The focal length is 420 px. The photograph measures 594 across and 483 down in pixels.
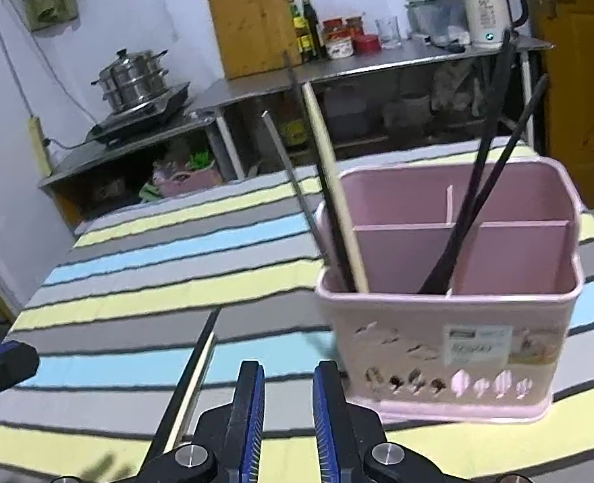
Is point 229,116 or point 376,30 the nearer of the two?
point 229,116

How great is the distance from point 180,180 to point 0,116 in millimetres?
733

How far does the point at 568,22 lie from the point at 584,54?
133 mm

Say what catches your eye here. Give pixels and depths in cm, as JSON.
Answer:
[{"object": "pink utensil caddy", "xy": [450, 351], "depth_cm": 21.7}, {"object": "wooden chopstick", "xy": [335, 196], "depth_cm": 24.2}]

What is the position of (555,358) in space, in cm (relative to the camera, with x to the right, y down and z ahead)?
(14.7, 6.3, 19.6)

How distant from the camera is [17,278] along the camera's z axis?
1238mm

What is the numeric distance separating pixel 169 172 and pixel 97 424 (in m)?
1.179

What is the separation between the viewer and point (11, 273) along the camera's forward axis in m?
1.217

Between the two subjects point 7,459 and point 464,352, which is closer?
point 464,352

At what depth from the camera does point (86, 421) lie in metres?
0.323

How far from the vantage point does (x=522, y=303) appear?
0.181 meters

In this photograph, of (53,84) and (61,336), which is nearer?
(61,336)

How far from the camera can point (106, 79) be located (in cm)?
131.0

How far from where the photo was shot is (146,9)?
145.3 centimetres

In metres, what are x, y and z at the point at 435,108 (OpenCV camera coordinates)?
(0.531, -0.514, 1.479)

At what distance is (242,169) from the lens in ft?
4.577

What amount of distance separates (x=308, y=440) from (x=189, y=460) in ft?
0.704

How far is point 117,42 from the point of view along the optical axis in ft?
5.010
